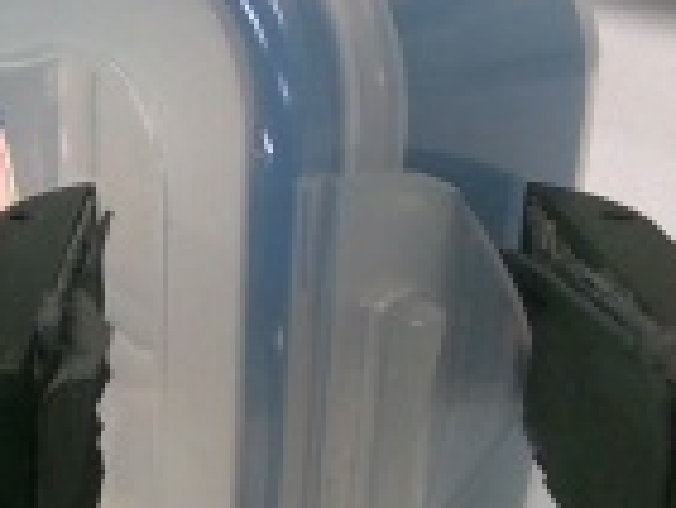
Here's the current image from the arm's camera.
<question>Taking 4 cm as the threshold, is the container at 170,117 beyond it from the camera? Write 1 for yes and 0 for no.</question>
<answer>1</answer>
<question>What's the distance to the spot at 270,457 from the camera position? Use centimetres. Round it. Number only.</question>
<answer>8</answer>
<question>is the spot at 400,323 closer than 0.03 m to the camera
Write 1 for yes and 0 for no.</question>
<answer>0</answer>
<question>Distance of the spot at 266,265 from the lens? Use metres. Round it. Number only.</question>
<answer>0.08</answer>
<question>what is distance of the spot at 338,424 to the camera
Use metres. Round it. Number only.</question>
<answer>0.08</answer>
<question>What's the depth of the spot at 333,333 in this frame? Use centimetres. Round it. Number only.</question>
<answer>8</answer>
